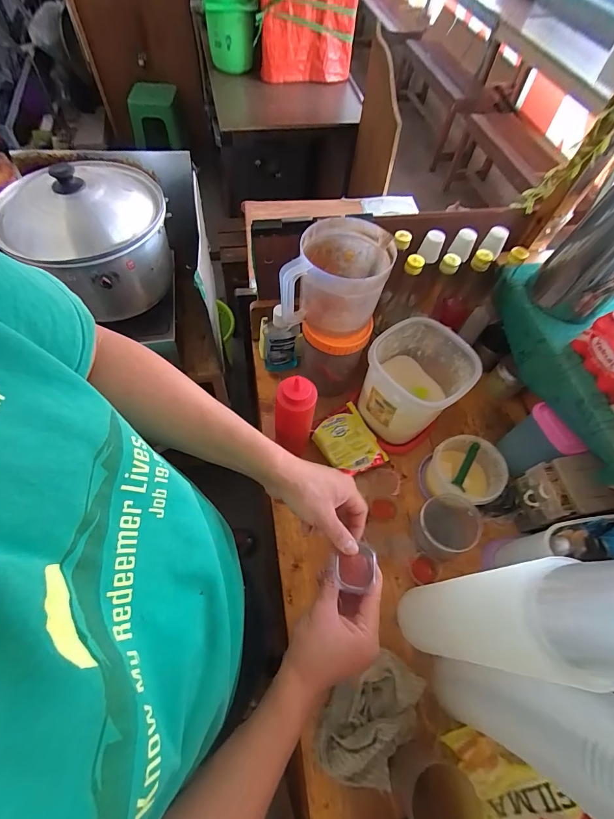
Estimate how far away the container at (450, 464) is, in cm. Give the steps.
Opposite edges: (422, 472), (508, 472)
Physical size ≈ 15.5 cm
Size in pixels = 508 − 422 = 86 px
Focal length ≈ 360 px
Depth = focal length × physical size ÷ size in pixels = 360 × 15.5 ÷ 86 = 64.9 cm
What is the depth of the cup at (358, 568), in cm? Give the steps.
Opposite edges: (361, 542), (361, 595)
Physical size ≈ 5.9 cm
Size in pixels = 595 − 542 = 53 px
Depth = focal length × physical size ÷ size in pixels = 360 × 5.9 ÷ 53 = 40.1 cm
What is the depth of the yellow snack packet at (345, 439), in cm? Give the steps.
Opposite edges: (330, 416), (367, 470)
Physical size ≈ 12.9 cm
Size in pixels = √((367 − 330)² + (470 − 416)²) = 65 px
Depth = focal length × physical size ÷ size in pixels = 360 × 12.9 ÷ 65 = 71.4 cm
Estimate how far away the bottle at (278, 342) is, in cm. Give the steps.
Opposite edges: (278, 304), (277, 372)
Physical size ≈ 14.0 cm
Size in pixels = √((278 − 277)² + (372 − 304)²) = 68 px
Depth = focal length × physical size ÷ size in pixels = 360 × 14.0 ÷ 68 = 74.1 cm
